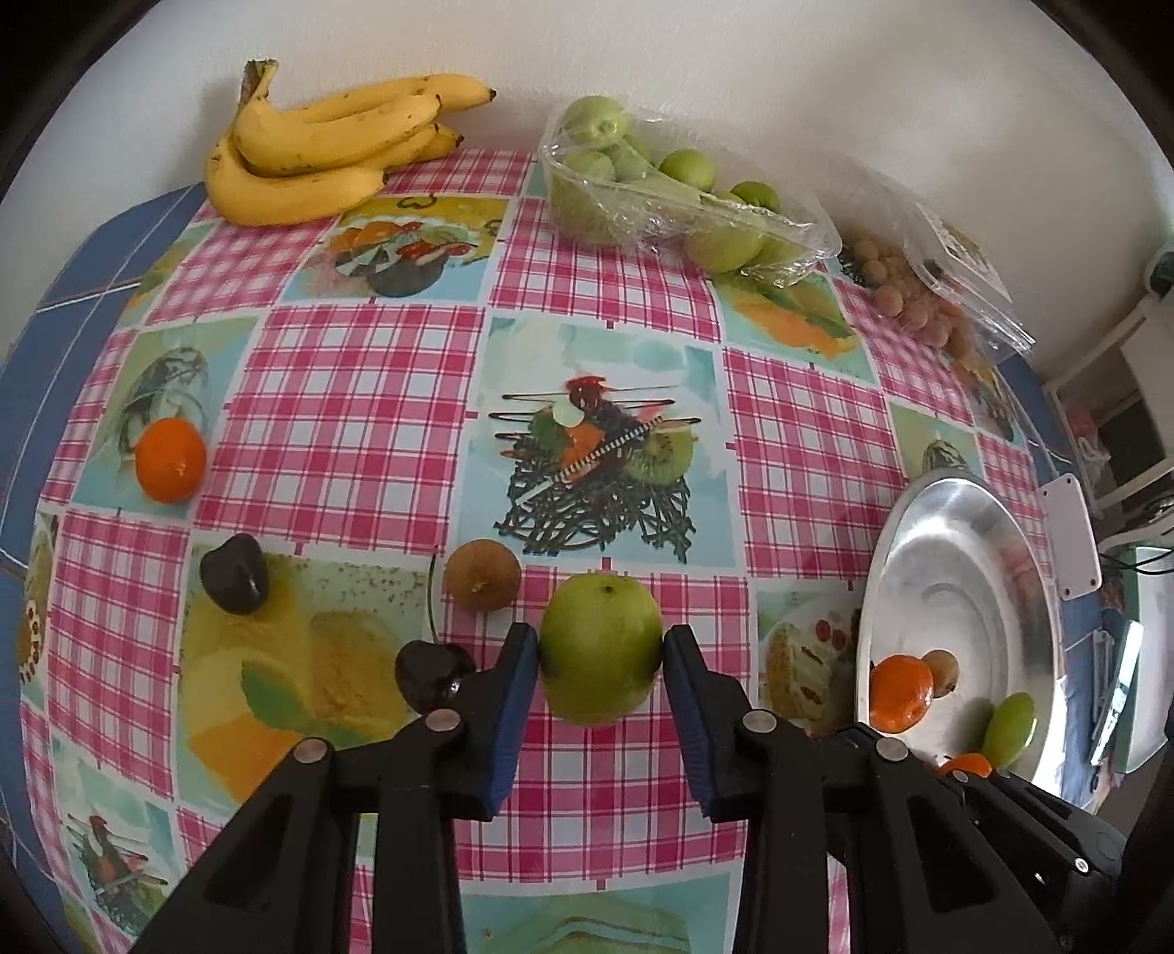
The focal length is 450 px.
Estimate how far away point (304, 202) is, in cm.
19.5
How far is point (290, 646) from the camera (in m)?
0.14
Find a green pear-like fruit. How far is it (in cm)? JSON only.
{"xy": [599, 646], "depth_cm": 11.0}
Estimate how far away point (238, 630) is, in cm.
13.6
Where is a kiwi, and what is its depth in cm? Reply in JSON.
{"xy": [483, 574], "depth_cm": 14.5}
